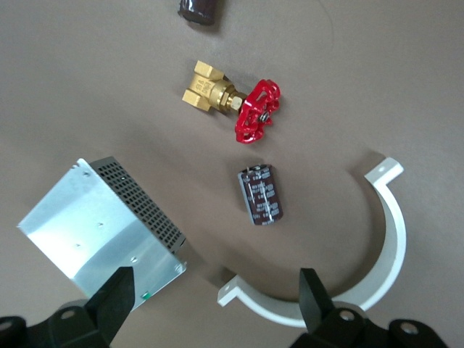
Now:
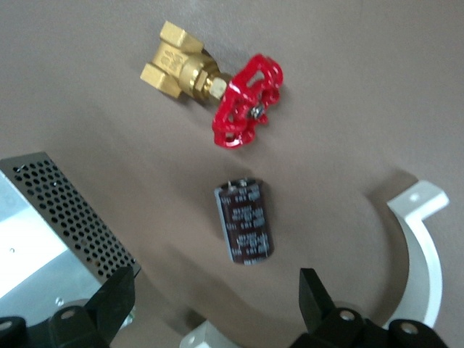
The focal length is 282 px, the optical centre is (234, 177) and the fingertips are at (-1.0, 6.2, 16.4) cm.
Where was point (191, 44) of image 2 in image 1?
[216, 74]
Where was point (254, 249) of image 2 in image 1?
[268, 213]
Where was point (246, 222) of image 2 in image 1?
[261, 194]
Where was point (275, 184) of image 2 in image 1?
[281, 167]
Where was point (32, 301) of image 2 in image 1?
[115, 260]
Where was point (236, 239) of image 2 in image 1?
[255, 207]
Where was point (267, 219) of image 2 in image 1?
[276, 191]
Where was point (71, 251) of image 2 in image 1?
[141, 222]
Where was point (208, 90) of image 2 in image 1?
[229, 105]
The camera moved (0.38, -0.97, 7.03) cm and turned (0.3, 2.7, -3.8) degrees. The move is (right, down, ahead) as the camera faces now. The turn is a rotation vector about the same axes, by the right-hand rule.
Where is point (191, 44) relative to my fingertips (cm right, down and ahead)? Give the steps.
Match in image 1: (216, 74)
Lens distortion: small
Corrected for the turn = (216, 74) rotated by (-0.3, -2.7, 3.8) degrees = (210, 74)
Disparity in y = 74 - 44 = 30 px
Pixels from centre = 74 - 177 = -103 px
Depth = (focal length · move down - pixels from centre · move ahead) / disparity = (282 · (-0.97) - (-103) · 7.03) / 30 = (-273.54 - (-724.09)) / 30 = 450.55 / 30 = 15.0 cm
Right of the camera = (x - centre x) · depth / focal length = (191 - 234) · 15.0 / 282 = -2.3 cm
Down from the camera = (y - centre y) · depth / focal length = (44 - 177) · 15.0 / 282 = -7.1 cm
From the fingertips = (right, down, depth) - fingertips = (-2.3, -7.1, 15.0) - (-1.0, 6.2, 16.4) = (-1.3, -13.3, -1.4) cm
Between the fingers? no
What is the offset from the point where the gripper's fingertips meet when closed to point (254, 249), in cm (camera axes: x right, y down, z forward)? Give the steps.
Match in image 1: (268, 213)
Lens distortion: small
Corrected for the turn = (268, 213) rotated by (-0.3, -2.7, 3.8) degrees = (252, 216)
Disparity in y = 216 - 249 = -33 px
Pixels from centre = 216 - 177 = 39 px
Depth = (focal length · move down - pixels from centre · move ahead) / disparity = (282 · (-0.97) - 39 · 7.03) / (-33) = (-273.54 - 274.17) / (-33) = -547.71 / (-33) = 16.6 cm
Right of the camera = (x - centre x) · depth / focal length = (254 - 234) · 16.6 / 282 = 1.2 cm
Down from the camera = (y - centre y) · depth / focal length = (249 - 177) · 16.6 / 282 = 4.2 cm
From the fingertips = (right, down, depth) - fingertips = (1.2, 4.2, 16.6) - (-1.0, 6.2, 16.4) = (2.2, -2.0, 0.2) cm
Between the fingers? no
